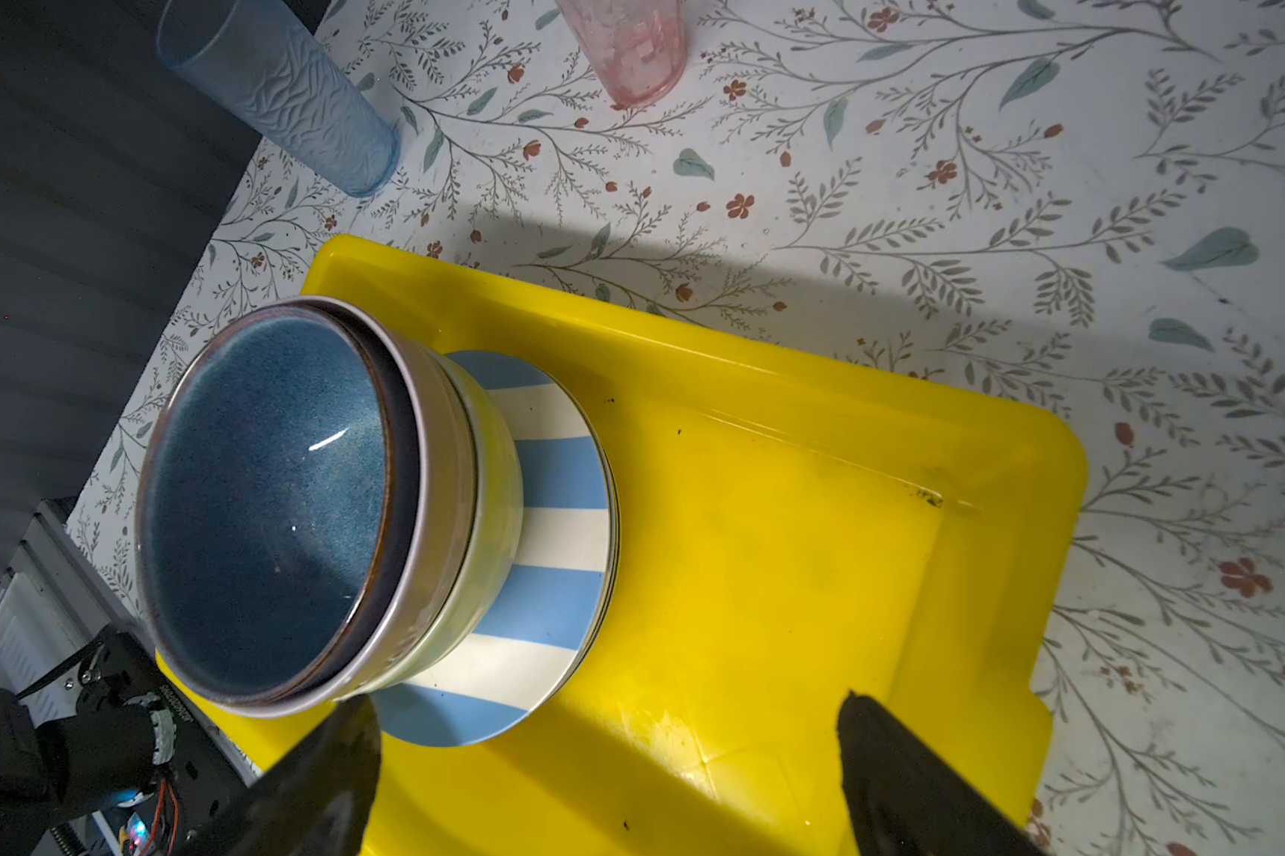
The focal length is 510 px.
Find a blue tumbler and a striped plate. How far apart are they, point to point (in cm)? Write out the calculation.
Blue tumbler: pixel (237, 48), depth ≈ 31.2 cm
Striped plate: pixel (526, 646), depth ≈ 25.2 cm
Offset in the image plane ≈ 37.5 cm
Depth offset = 31.2 - 25.2 = 6.0 cm
Straight-line distance = √(offset in the image plane² + depth offset²) = √(37.5² + 6.0²) = 38.0 cm
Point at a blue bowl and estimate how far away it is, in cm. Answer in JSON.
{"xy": [282, 462], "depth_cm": 25.1}
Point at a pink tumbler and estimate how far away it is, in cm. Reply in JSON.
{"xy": [631, 32], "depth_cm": 30.0}
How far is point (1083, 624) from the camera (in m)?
0.22
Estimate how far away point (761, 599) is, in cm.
25.8
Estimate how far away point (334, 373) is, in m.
0.23
